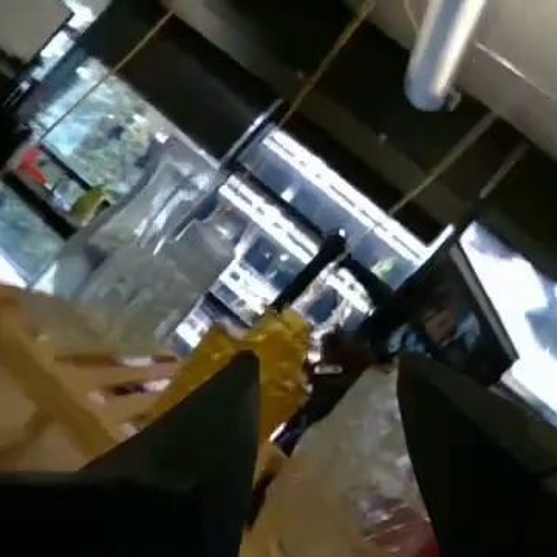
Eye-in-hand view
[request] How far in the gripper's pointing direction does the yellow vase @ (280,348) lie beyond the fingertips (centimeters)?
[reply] About 14.9cm.
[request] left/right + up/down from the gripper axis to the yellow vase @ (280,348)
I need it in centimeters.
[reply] It's 1.1cm to the left and 7.2cm down in the gripper's frame.
